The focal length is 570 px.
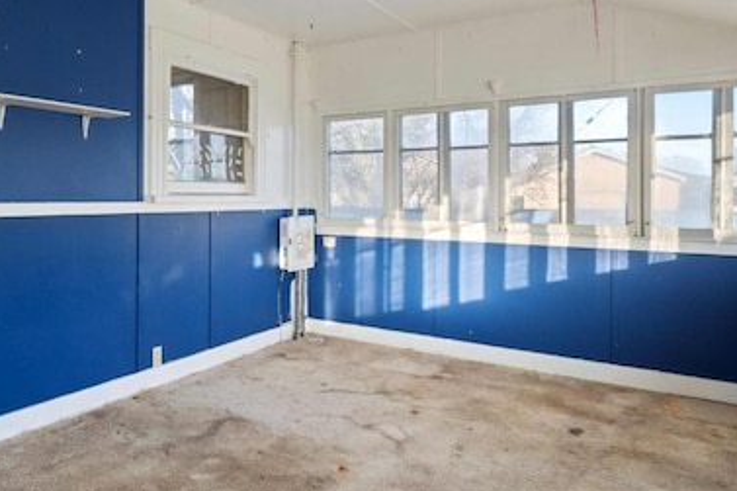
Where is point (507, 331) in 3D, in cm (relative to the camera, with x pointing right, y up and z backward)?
(104, -65, -464)

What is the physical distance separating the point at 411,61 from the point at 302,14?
1.08 m

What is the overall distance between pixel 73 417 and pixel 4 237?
1.14 meters

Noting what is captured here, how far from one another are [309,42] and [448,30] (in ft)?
4.16

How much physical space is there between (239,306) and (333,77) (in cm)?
226

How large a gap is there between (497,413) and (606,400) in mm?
824

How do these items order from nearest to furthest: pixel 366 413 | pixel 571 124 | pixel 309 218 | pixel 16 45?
pixel 16 45
pixel 366 413
pixel 571 124
pixel 309 218

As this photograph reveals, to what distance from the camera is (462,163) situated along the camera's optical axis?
4783 millimetres

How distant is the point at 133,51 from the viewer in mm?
3525

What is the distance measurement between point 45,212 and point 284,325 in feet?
8.29

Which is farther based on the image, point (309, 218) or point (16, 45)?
point (309, 218)

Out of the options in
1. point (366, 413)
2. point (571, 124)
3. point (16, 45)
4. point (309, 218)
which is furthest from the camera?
point (309, 218)

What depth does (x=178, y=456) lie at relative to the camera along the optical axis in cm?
286

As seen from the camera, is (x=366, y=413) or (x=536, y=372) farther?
(x=536, y=372)

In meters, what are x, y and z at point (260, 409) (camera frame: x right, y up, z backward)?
(-0.68, -1.00, -3.54)

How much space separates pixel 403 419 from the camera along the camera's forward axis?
11.4ft

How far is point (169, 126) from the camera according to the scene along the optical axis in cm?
383

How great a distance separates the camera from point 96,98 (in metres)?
3.30

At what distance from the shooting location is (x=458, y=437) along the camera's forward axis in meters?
3.28

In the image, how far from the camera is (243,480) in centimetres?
268

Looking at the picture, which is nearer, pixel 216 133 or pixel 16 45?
pixel 16 45

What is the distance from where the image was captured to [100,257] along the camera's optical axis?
343 centimetres

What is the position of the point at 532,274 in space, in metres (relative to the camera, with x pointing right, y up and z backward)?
(1.21, -0.20, -4.51)
